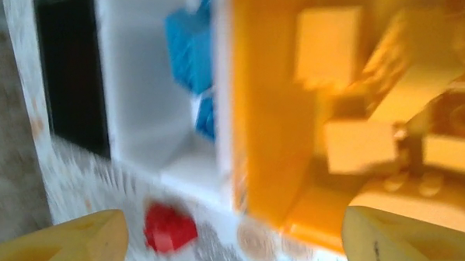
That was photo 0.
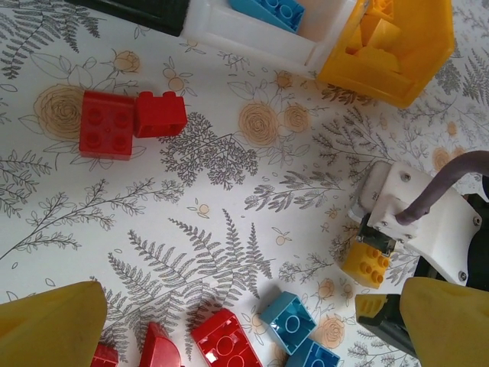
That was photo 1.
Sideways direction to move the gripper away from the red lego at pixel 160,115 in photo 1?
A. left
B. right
B.
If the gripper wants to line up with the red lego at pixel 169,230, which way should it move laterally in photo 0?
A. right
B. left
B.
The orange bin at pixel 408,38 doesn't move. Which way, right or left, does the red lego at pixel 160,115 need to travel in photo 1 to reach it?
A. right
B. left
A.
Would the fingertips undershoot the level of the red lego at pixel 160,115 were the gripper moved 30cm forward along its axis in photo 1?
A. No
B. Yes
A.
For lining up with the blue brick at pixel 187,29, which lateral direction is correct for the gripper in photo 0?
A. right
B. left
B.
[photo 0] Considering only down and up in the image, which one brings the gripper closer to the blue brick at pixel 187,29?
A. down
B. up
B.
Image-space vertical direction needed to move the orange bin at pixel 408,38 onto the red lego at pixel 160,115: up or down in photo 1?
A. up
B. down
B.
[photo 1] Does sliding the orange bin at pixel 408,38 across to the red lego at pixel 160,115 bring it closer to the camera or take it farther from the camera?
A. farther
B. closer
B.
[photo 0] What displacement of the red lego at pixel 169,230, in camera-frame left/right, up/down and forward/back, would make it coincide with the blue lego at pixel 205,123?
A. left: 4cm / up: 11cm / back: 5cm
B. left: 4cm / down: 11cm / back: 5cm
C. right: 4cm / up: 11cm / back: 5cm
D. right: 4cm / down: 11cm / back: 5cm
C.
